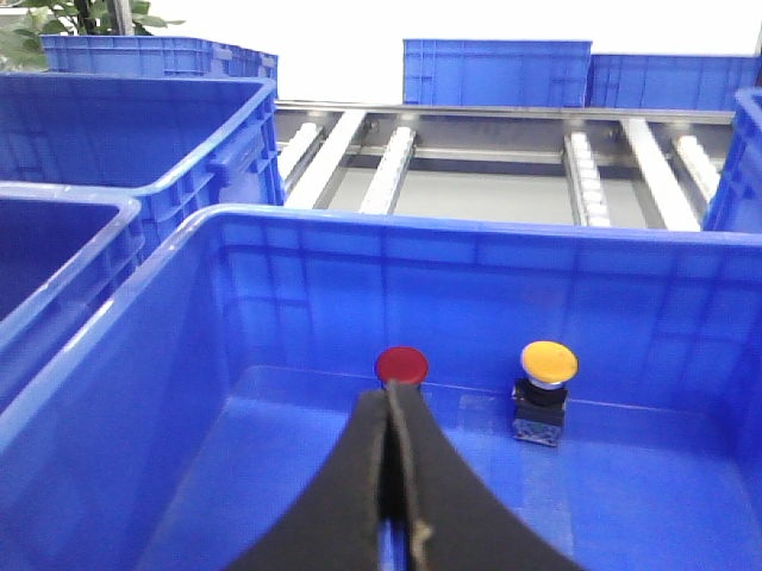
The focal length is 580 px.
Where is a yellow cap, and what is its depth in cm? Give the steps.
Pixel: (549, 362)
Endpoints: (522, 362), (576, 362)
Span in pixels = 576 - 522 = 54 px
Actual span ≈ 3.7 cm
Depth = focal length * actual span / span in pixels = 580 * 3.7 / 54 = 39.7 cm
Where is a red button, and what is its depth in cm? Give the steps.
Pixel: (403, 365)
Endpoints: (377, 363), (428, 367)
Span in pixels = sqrt((428 - 377)^2 + (367 - 363)^2) = 51 px
Actual span ≈ 3.6 cm
Depth = focal length * actual span / span in pixels = 580 * 3.6 / 51 = 40.9 cm
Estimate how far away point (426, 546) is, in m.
0.07
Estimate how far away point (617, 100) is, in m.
1.35
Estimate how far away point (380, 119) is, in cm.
99.1
